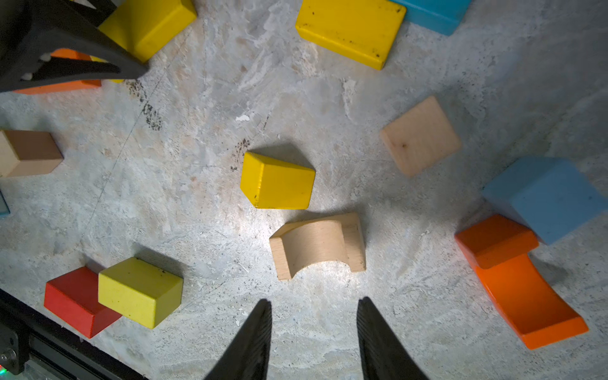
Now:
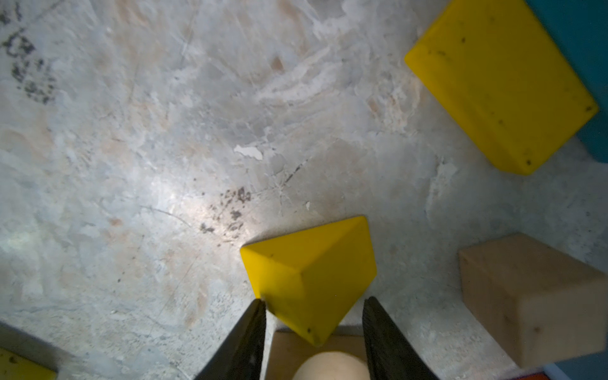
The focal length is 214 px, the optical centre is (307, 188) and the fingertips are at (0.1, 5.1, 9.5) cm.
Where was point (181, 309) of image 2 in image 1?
[232, 222]
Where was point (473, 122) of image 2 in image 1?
[342, 49]
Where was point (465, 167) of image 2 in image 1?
[360, 78]
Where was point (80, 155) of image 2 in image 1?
[174, 149]
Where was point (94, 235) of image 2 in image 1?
[186, 189]
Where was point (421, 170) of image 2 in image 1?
[334, 91]
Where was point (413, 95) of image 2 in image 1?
[313, 52]
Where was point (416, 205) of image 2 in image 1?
[339, 113]
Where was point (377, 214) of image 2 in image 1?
[318, 127]
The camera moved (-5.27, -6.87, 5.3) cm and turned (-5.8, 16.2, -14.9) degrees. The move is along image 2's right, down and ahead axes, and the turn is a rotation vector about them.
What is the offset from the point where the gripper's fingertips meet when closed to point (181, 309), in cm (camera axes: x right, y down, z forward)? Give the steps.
Same point in image 1: (232, 222)
Lens distortion: small
Without the rotation = (232, 222) rotated by (5.8, -16.2, 14.9) degrees = (151, 172)
Parallax in y = 172 - 309 = -137 px
Pixels from centre = 172 - 188 = -16 px
Depth = (focal length * move down - pixels from centre * move ahead) / parallax = (214 * (-6.87) - (-16) * 5.3) / (-137) = (-1470.18 - (-84.8)) / (-137) = -1385.38 / (-137) = 10.1 cm
Right of the camera ≈ -6.0 cm
Down from the camera ≈ 5.4 cm
Offset = (right, down, depth) - fingertips = (-6.0, 5.4, 10.1) - (0.1, 5.1, 9.5) = (-6.1, 0.3, 0.6) cm
Would the fingertips close on that exact spot? no
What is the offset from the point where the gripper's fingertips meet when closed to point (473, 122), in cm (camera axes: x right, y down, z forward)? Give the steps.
Same point in image 1: (342, 49)
Lens distortion: small
Without the rotation = (342, 49) rotated by (5.8, -16.2, 14.9) degrees = (321, 28)
Parallax in x = 321 - 473 = -152 px
Pixels from centre = 321 - 307 = 14 px
Depth = (focal length * move right - pixels from centre * move ahead) / parallax = (214 * (-5.27) - 14 * 5.3) / (-152) = (-1127.78 - 74.2) / (-152) = -1201.98 / (-152) = 7.9 cm
Right of the camera = (x - centre x) * depth / focal length = (473 - 307) * 7.9 / 214 = 6.1 cm
Down from the camera = (y - centre y) * depth / focal length = (122 - 188) * 7.9 / 214 = -2.4 cm
Offset = (right, down, depth) - fingertips = (6.1, -2.4, 7.9) - (0.1, 5.1, 9.5) = (6.0, -7.5, -1.6) cm
Would the fingertips close on that exact spot? no
